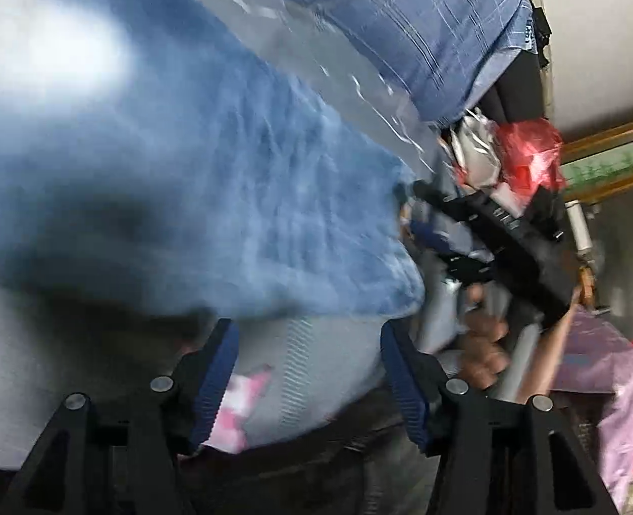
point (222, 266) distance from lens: 5.4 inches
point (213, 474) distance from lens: 4.4 inches
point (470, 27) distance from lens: 16.2 inches
